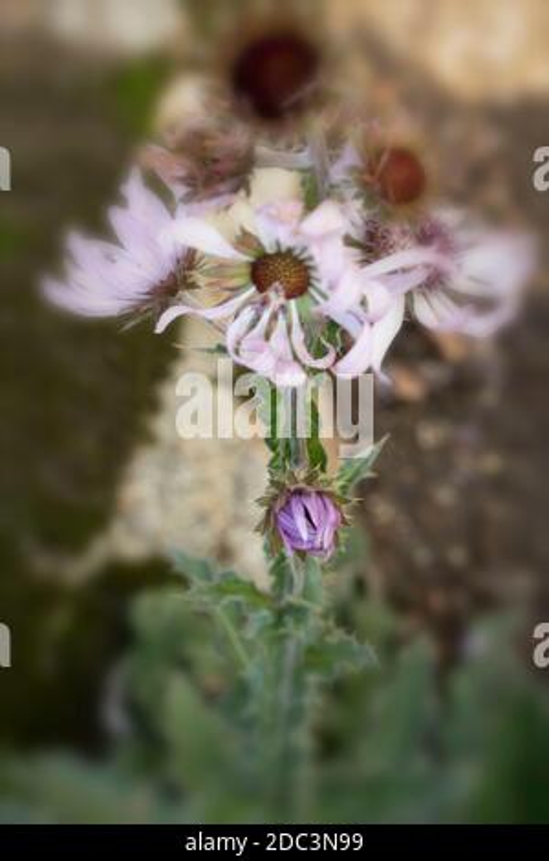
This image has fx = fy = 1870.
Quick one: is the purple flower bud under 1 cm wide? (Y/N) N
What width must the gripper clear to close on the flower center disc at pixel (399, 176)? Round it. roughly 2 cm
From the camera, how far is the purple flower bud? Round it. roughly 62 cm
